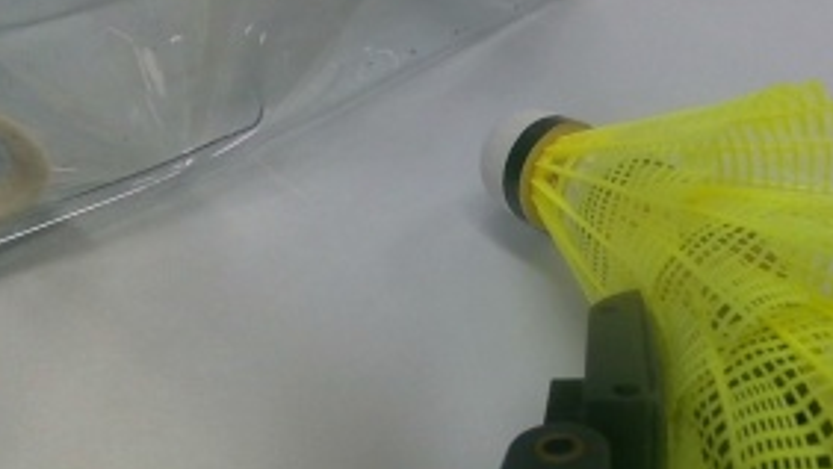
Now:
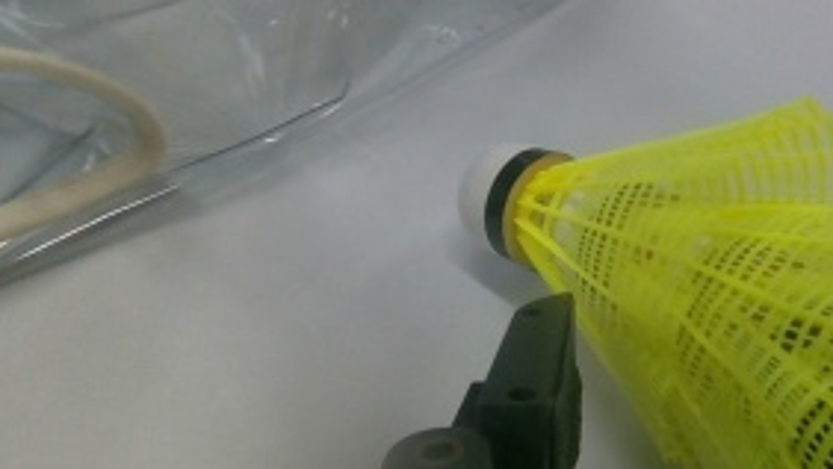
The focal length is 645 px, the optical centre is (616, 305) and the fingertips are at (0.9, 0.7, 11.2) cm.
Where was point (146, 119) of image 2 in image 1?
[22, 145]
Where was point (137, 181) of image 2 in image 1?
[15, 212]
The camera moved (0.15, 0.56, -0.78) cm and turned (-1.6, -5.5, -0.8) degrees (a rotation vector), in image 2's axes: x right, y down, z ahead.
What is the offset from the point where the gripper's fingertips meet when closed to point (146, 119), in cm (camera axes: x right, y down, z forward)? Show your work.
In image 1: (22, 145)
Lens distortion: small, but the parallax is too slight for a reliable depth
Depth ≈ 15.8 cm
Right of the camera ≈ -11.7 cm
Down from the camera ≈ -4.6 cm
Offset = (right, down, depth) - fingertips = (-11.7, -4.6, 15.8) - (0.9, 0.7, 11.2) = (-12.6, -5.3, 4.6) cm
If I closed now, would that point be between the fingertips? no
